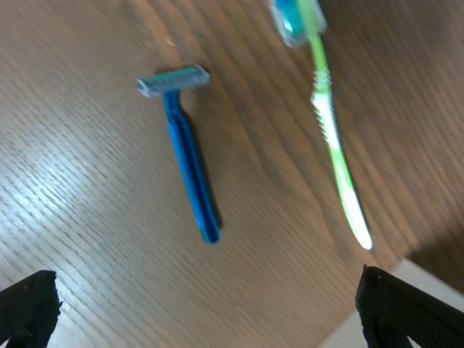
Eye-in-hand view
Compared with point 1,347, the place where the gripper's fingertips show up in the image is higher.
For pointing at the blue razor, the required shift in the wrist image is up.
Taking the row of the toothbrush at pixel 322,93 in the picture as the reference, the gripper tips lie below it.
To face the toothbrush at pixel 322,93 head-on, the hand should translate 7.8 centimeters to the right and 3.0 centimeters up.
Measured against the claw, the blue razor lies left.
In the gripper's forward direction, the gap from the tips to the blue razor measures 11.3 centimeters.
